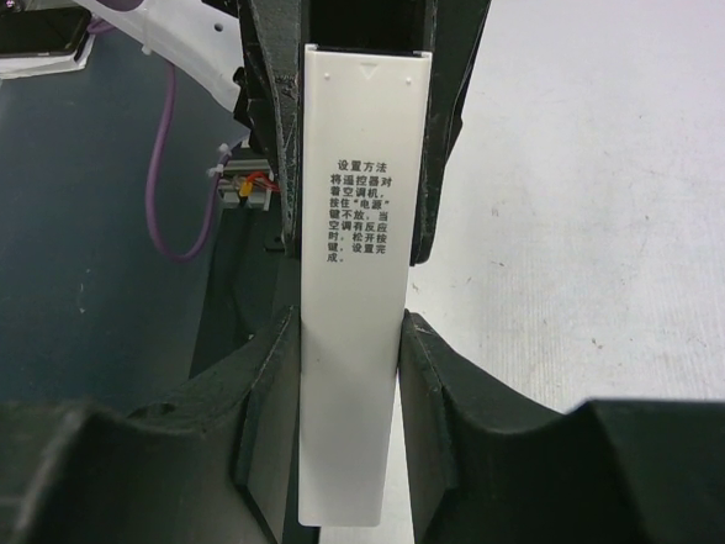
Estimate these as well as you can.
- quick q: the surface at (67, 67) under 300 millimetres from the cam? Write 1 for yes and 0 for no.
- 0
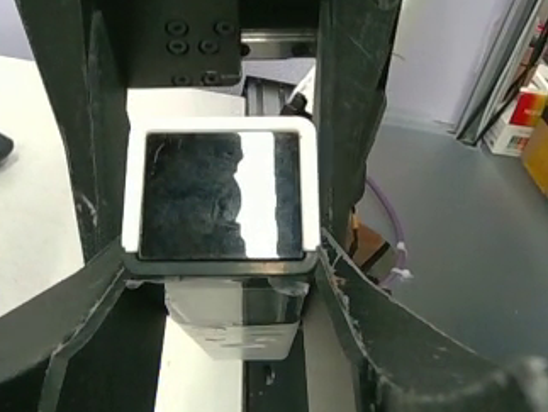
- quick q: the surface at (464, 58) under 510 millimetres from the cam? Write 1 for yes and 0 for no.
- 0
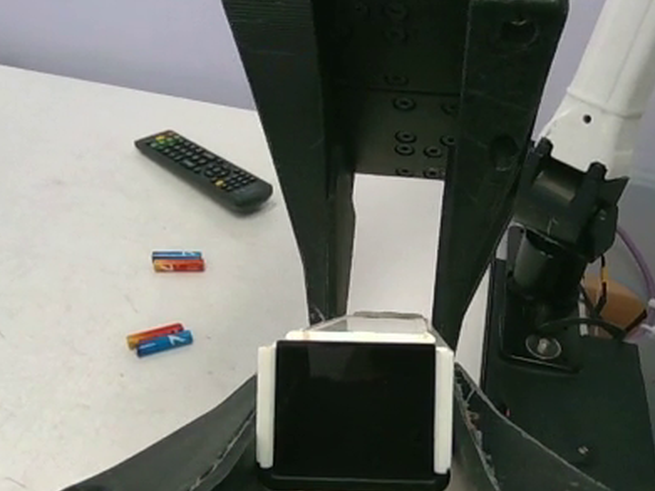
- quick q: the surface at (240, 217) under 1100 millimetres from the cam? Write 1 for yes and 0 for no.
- 1
